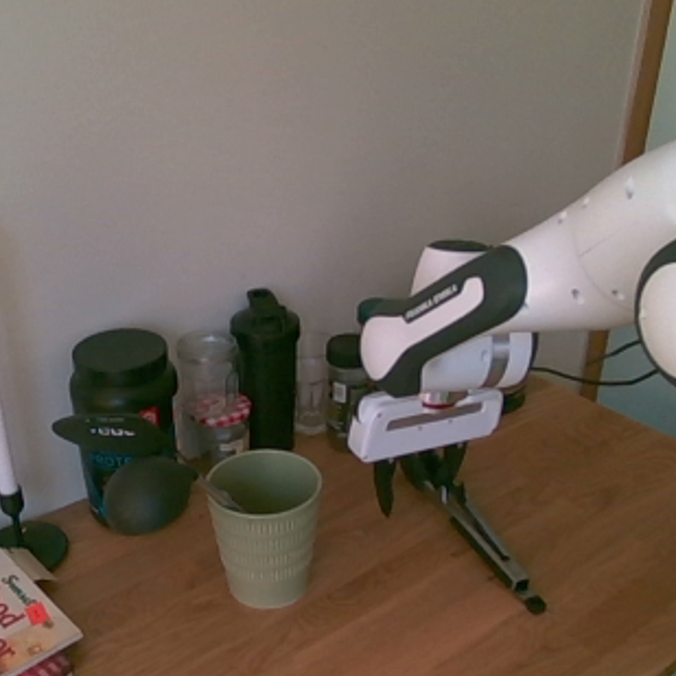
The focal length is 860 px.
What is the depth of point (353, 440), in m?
1.008
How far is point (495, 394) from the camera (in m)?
1.030
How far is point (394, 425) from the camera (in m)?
0.999
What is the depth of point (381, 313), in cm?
84.6
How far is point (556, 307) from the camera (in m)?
0.671
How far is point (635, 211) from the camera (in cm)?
57.7
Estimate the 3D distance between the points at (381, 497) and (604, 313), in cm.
46.5
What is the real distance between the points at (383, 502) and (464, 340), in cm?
36.2
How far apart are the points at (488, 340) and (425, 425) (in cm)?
19.5
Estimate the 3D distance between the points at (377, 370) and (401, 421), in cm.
16.5
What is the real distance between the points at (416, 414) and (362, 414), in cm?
6.9
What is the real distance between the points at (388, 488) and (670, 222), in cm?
55.3
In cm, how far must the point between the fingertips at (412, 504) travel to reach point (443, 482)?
4.8
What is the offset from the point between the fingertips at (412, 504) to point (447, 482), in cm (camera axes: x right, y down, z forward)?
4.3, -2.9, -0.9
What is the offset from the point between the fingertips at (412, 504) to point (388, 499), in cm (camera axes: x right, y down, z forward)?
-3.6, -1.0, -4.1
